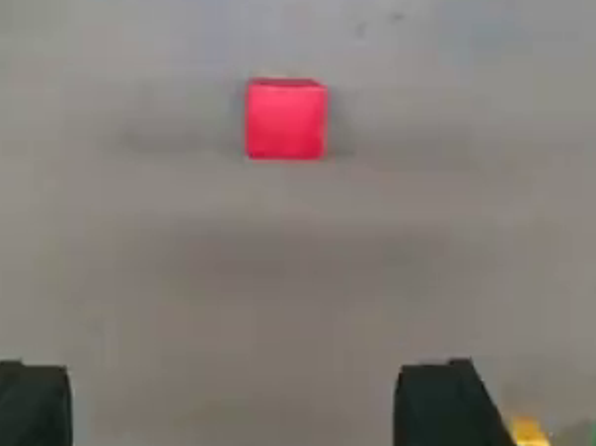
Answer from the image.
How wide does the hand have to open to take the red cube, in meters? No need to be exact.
Measured across, the red cube comes to 0.05 m.
